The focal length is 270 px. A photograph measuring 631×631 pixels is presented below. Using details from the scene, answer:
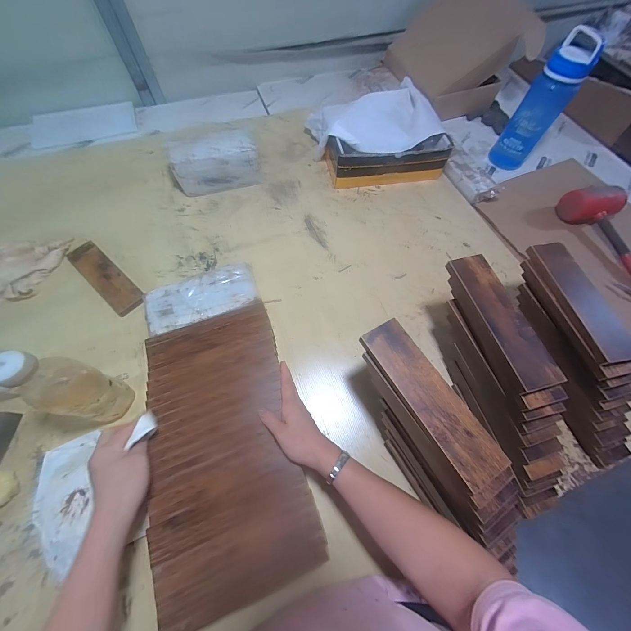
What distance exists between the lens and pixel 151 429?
381 mm

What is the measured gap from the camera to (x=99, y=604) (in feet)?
0.87

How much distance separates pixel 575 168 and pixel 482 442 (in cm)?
99.2

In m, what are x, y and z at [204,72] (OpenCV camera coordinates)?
(-0.370, -0.812, 0.910)

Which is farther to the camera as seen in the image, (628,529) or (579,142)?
(628,529)

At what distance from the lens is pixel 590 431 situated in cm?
44.5

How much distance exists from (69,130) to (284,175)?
696 millimetres

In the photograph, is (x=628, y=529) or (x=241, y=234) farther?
(x=628, y=529)

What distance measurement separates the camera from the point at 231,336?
48.0 centimetres

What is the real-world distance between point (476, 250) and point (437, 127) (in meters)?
0.34

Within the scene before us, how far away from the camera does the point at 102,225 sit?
655mm

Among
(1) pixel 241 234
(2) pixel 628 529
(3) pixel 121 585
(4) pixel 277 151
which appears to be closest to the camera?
(3) pixel 121 585

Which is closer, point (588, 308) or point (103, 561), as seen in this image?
point (103, 561)

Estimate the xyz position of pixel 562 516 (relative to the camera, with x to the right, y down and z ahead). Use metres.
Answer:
(1.060, 0.859, 1.168)

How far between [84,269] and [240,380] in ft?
1.51

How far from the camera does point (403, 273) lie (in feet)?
2.06

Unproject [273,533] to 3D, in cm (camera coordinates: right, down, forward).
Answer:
(-5.7, 29.5, 37.0)

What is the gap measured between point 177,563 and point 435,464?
0.35 meters

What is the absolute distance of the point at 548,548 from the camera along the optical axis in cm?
113.5

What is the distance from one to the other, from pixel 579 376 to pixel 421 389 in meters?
0.29

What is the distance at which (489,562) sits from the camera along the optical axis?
0.909ft

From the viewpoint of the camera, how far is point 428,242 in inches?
26.90

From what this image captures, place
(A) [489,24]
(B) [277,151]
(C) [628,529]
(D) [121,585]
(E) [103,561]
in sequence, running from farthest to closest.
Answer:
(C) [628,529] > (A) [489,24] > (B) [277,151] > (D) [121,585] > (E) [103,561]
